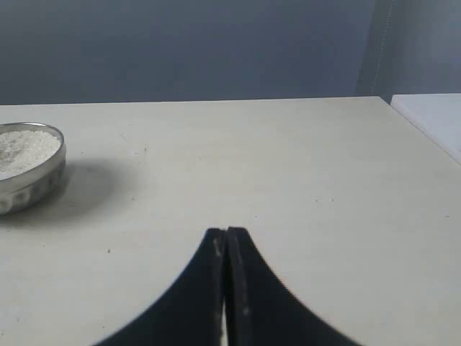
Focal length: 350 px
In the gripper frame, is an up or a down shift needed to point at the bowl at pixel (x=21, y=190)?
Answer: Down.
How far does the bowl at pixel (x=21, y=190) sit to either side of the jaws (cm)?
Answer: 20.9 centimeters left.
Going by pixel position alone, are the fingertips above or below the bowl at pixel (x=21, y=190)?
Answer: Below.
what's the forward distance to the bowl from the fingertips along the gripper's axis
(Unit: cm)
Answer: 23.3 centimeters.
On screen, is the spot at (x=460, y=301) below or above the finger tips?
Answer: Below.
